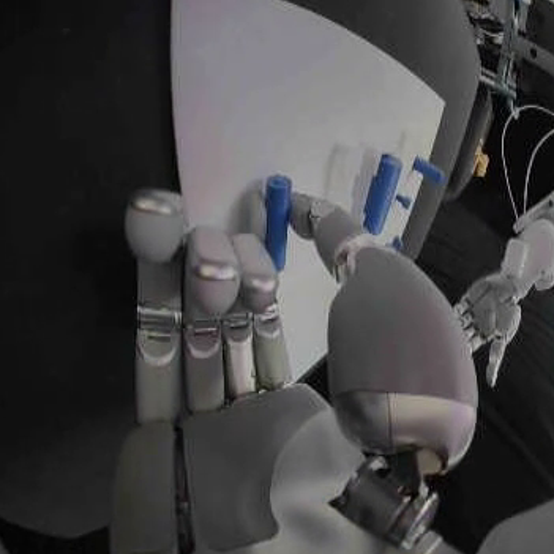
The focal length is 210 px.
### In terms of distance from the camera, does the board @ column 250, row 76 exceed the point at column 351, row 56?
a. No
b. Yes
a. No

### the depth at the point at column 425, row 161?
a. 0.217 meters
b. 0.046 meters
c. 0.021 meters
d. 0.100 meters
a. 0.217 meters

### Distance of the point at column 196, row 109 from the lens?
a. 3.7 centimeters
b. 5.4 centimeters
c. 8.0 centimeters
c. 8.0 centimeters

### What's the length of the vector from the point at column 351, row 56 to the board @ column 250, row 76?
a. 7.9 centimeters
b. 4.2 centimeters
a. 7.9 centimeters

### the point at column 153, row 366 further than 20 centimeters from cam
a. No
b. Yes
a. No

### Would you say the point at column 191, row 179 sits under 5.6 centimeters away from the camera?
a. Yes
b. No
b. No

